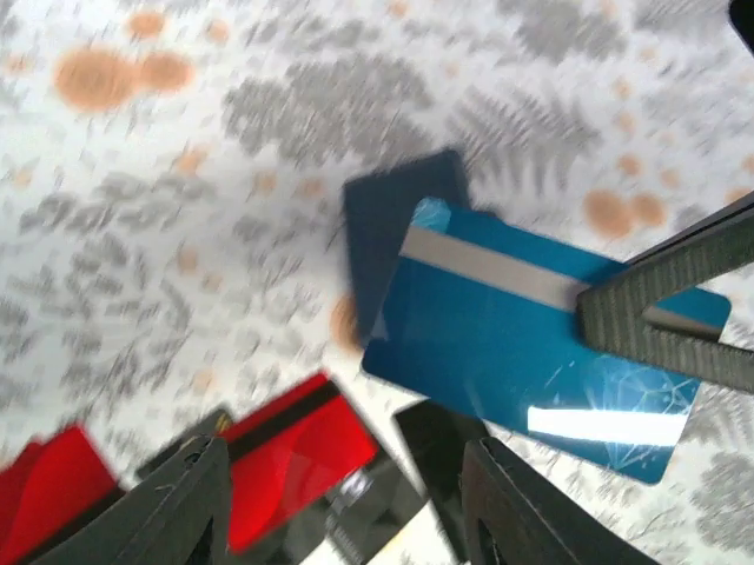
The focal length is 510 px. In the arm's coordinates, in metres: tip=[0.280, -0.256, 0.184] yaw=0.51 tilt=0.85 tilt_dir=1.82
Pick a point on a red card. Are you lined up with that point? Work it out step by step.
Red card: pixel (301, 441)
Where the gripper would land if it went straight down: (251, 476)
Offset right in the picture ≈ 0.025 m
Offset up in the picture ≈ 0.017 m
Picture right, in the arm's axes = (cos(yaw), sin(yaw)) = (cos(0.51), sin(0.51)) = (0.873, 0.488)
Picture up, in the arm's axes = (-sin(yaw), cos(yaw)) = (-0.488, 0.873)
Move = offset right × picture right + offset up × picture up = 0.025 × (0.873, 0.488) + 0.017 × (-0.488, 0.873) = (0.014, 0.027) m
Target = tip + move = (0.280, -0.256) + (0.014, 0.027) = (0.294, -0.229) m
Distance to move = √(0.014² + 0.027²) = 0.030 m
Lined up (within 0.02 m)? 0.030 ≥ 0.02, so no
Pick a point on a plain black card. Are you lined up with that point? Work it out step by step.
Plain black card: pixel (383, 194)
Where the gripper would land if it went straight down: (251, 476)
Offset right in the picture ≈ 0.063 m
Offset up in the picture ≈ 0.152 m
Picture right, in the arm's axes = (cos(yaw), sin(yaw)) = (cos(0.51), sin(0.51)) = (0.873, 0.488)
Picture up, in the arm's axes = (-sin(yaw), cos(yaw)) = (-0.488, 0.873)
Move = offset right × picture right + offset up × picture up = 0.063 × (0.873, 0.488) + 0.152 × (-0.488, 0.873) = (-0.019, 0.163) m
Target = tip + move = (0.280, -0.256) + (-0.019, 0.163) = (0.261, -0.093) m
Distance to move = √((-0.019)² + 0.163²) = 0.164 m
Lined up (within 0.02 m)? 0.164 ≥ 0.02, so no
